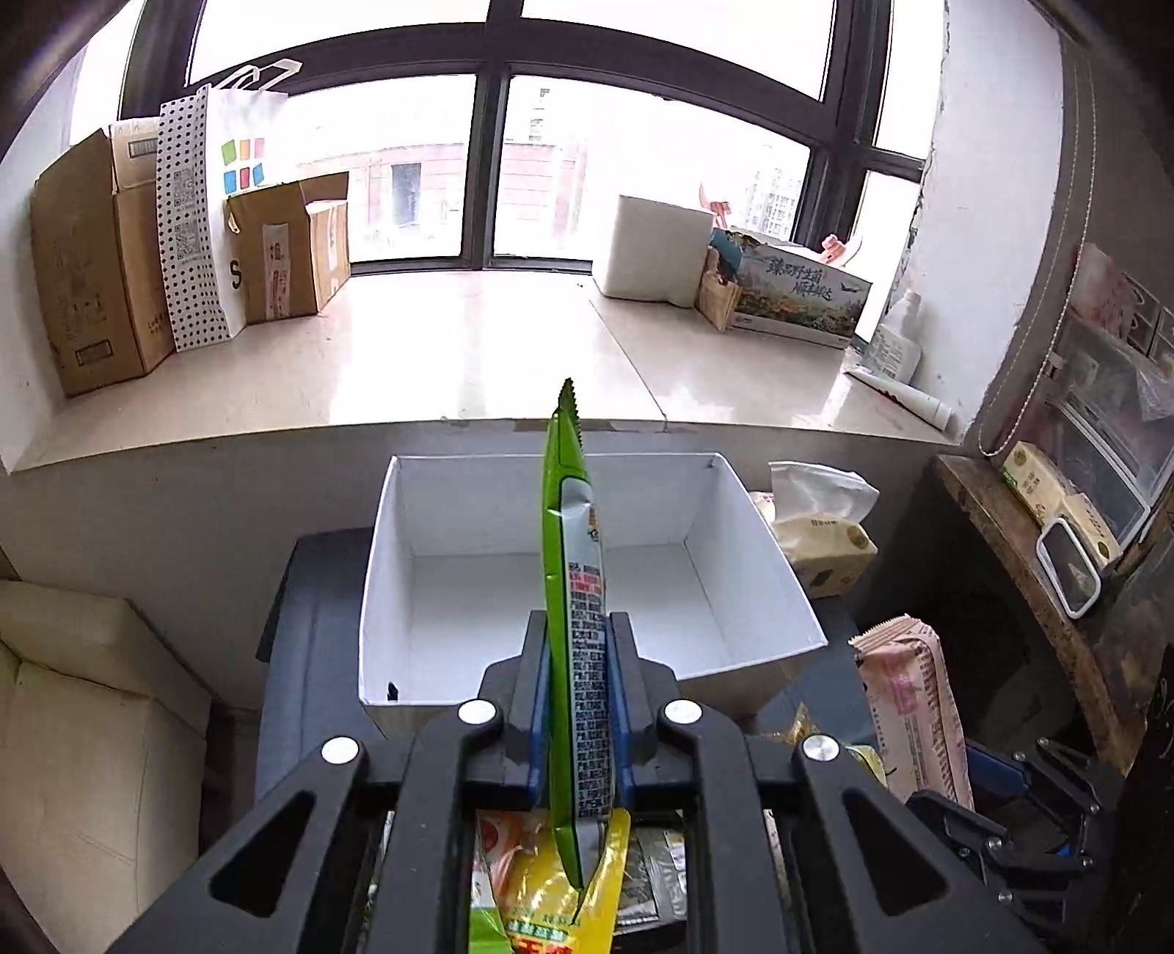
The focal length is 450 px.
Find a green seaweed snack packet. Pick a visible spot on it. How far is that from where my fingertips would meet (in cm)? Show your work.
Where the fingertips would meet: at (578, 626), depth ~ 13.1 cm
Green seaweed snack packet: at (572, 551), depth ~ 11.6 cm
Forward = object depth - fingertip depth = 11.6 - 13.1 = -1.5 cm
Right of the fingertips ~ -0.1 cm
Down from the fingertips ~ -2.4 cm
Straight-line distance = sqrt(forward**2 + right**2 + down**2) = sqrt((-1.5)**2 + (-0.1)**2 + (-2.4)**2) = 2.8 cm
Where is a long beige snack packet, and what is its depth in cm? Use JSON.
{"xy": [902, 667], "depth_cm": 14.4}
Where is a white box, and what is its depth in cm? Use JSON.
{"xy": [715, 601], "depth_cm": 40.6}
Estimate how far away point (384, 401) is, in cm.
38.0
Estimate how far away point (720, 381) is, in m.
0.50
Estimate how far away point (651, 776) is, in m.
0.07
